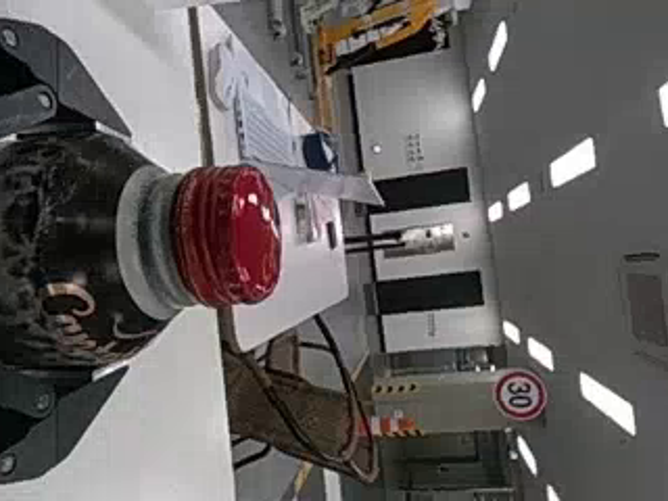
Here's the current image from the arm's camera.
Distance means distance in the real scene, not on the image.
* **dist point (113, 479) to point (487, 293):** 7.3 m.
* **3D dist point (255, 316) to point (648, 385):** 3.7 m.
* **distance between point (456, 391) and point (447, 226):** 3.1 m.
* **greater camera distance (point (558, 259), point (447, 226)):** Point (447, 226).
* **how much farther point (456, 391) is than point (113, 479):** 4.5 m.
